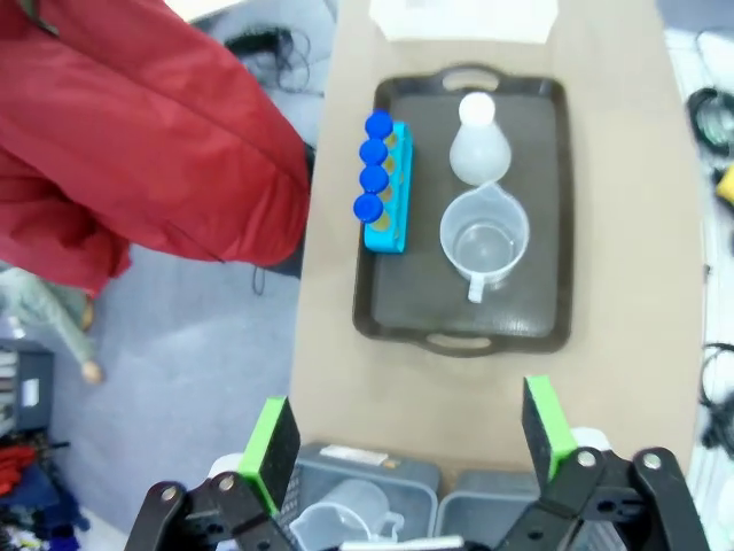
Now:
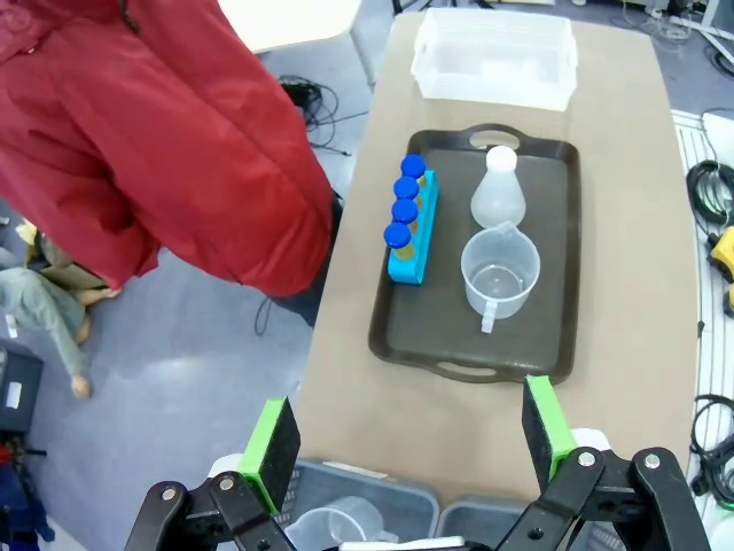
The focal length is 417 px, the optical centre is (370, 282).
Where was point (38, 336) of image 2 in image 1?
[44, 330]
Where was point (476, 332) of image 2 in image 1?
[465, 300]
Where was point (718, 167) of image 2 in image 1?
[718, 93]
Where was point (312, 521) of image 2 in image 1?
[317, 513]
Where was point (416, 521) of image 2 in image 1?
[421, 498]
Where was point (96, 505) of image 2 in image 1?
[125, 487]
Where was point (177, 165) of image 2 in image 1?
[123, 166]
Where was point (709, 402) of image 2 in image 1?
[716, 350]
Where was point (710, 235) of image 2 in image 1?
[716, 168]
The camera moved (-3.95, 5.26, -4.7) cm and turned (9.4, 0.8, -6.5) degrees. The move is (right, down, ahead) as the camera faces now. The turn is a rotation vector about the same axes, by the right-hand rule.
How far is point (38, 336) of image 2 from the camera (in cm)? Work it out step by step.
Same point in image 1: (44, 330)
Lens distortion: too large to triangulate
Estimated depth: about 206.8 cm
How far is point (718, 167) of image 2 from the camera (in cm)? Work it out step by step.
Same point in image 1: (718, 93)
Lens distortion: too large to triangulate
Estimated depth: about 64.3 cm
